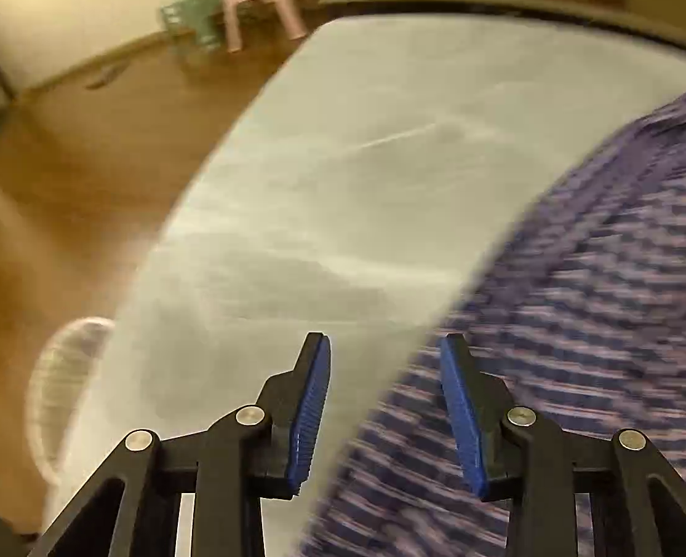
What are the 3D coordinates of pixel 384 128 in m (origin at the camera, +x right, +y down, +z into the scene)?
(0.028, -0.103, 0.250)

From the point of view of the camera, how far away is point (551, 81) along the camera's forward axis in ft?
0.792

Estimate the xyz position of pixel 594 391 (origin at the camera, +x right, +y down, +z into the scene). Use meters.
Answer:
(0.107, 0.052, 0.137)

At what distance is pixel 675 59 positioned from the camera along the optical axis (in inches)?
8.90

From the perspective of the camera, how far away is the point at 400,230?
0.204 m

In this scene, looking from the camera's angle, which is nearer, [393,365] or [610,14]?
[393,365]

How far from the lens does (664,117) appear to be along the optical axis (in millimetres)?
188

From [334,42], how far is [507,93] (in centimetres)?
19.4

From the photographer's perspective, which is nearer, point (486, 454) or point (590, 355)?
point (486, 454)

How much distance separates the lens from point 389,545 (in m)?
0.129

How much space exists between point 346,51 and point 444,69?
0.345 ft

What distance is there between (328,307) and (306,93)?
20.0cm

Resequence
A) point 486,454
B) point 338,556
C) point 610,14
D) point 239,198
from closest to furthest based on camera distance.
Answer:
1. point 486,454
2. point 338,556
3. point 239,198
4. point 610,14

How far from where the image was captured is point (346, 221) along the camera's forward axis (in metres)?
0.216

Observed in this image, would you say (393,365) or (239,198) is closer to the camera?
(393,365)

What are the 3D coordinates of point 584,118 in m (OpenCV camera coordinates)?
(0.168, -0.111, 0.214)

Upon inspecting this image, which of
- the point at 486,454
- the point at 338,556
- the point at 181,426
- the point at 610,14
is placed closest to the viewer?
the point at 486,454

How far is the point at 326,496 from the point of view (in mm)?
147

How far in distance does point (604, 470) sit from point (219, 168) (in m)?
0.286

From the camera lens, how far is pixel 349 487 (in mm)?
146

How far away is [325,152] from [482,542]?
0.240 metres

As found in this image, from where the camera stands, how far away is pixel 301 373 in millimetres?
97

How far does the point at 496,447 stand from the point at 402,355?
10.1 centimetres
